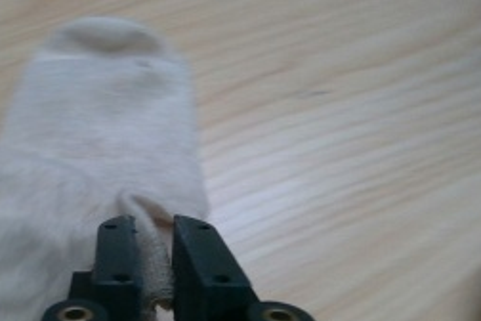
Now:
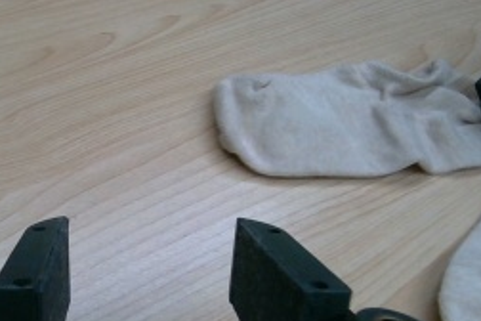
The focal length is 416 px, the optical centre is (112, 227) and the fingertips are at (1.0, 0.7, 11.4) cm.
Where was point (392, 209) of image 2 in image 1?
[440, 195]
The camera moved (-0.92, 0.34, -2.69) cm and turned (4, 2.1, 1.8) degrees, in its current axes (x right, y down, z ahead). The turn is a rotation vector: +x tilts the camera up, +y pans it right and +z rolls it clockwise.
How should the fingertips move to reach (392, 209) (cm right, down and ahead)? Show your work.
Match in image 1: (440, 195)
Lens distortion: small
Corrected for the turn = (440, 195) rotated by (-4, -2.1, -1.8) degrees = (414, 215)
Parallax in x = 414 - 392 = 22 px
Pixels from centre = 414 - 112 = 302 px
Depth = (focal length × move right - pixels from centre × move ahead) / parallax = (416 × (-0.92) - 302 × (-2.69)) / 22 = (-382.72 - (-812.38)) / 22 = 429.66 / 22 = 19.5 cm
Right of the camera = (x - centre x) × depth / focal length = (392 - 112) × 19.5 / 416 = 13.1 cm
Down from the camera = (y - centre y) × depth / focal length = (209 - 227) × 19.5 / 416 = -0.8 cm
From the fingertips = (right, down, depth) - fingertips = (13.1, -0.8, 19.5) - (1.0, 0.7, 11.4) = (12.1, -1.5, 8.1) cm
Is that point where the fingertips would close? no
